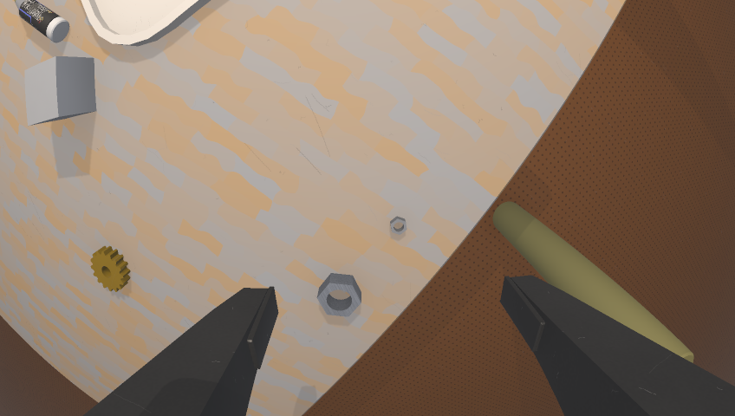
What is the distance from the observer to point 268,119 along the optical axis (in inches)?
7.56

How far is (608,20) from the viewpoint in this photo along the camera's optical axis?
0.561ft

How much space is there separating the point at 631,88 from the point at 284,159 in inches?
42.64

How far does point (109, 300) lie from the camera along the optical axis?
0.23 meters

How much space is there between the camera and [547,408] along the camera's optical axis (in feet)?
3.91

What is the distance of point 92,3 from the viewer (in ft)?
0.49

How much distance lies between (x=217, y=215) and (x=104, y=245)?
0.387 feet

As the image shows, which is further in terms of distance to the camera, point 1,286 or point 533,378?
point 533,378

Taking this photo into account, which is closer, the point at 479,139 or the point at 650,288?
the point at 479,139

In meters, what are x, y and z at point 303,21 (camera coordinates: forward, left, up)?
(0.174, 0.037, 0.109)

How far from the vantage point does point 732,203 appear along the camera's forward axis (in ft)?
2.96

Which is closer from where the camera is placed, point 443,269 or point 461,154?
point 461,154

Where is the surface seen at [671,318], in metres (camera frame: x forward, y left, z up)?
(1.077, -1.436, -0.522)

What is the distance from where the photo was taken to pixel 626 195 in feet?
2.88

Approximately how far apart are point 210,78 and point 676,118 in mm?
1336

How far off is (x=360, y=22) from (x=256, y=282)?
0.601 ft

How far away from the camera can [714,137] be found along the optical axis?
2.657ft
